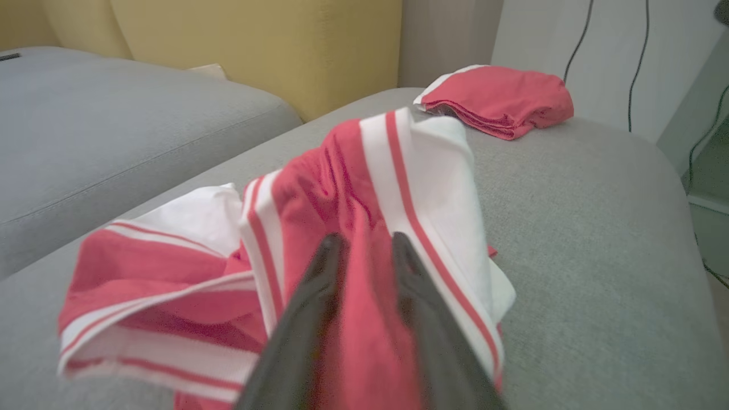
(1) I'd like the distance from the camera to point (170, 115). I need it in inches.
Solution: Approximately 21.2 in.
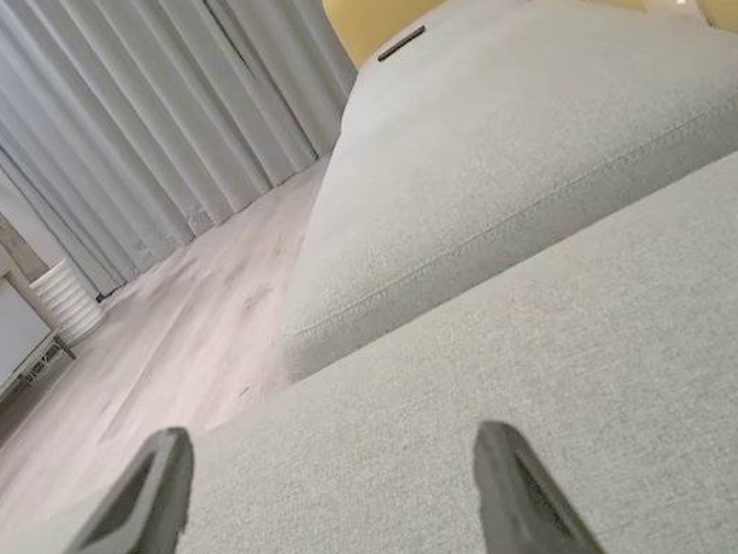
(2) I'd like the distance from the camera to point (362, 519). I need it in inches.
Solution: Approximately 11.7 in.
